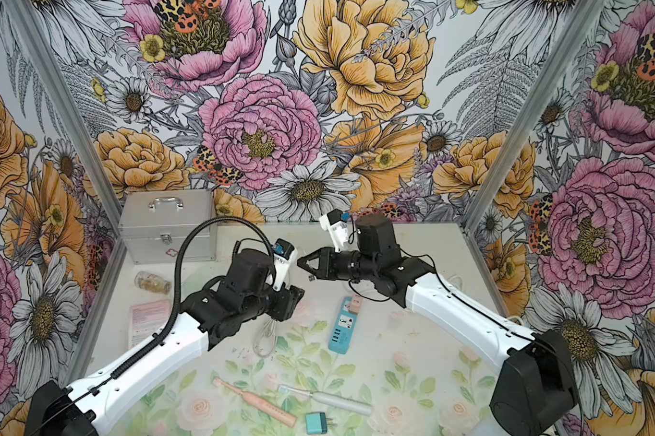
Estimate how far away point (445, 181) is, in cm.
115.3
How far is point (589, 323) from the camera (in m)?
0.797
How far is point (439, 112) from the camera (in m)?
0.976
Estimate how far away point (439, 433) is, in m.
0.822
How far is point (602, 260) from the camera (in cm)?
76.1
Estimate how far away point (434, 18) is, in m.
0.810
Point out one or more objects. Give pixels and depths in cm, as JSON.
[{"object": "pink electric toothbrush", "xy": [280, 414], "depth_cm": 82.6}, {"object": "small clear jar", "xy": [143, 280], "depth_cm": 104.6}, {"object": "teal plug adapter", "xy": [316, 422], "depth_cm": 81.3}]
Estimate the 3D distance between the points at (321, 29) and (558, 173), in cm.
65.7
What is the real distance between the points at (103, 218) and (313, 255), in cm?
75.7
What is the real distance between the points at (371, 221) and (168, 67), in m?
0.629
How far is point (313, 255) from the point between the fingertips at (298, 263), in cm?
5.1
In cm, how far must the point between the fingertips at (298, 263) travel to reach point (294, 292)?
12.4
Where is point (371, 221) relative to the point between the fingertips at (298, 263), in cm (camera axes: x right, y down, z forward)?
12.6, -7.8, -15.3
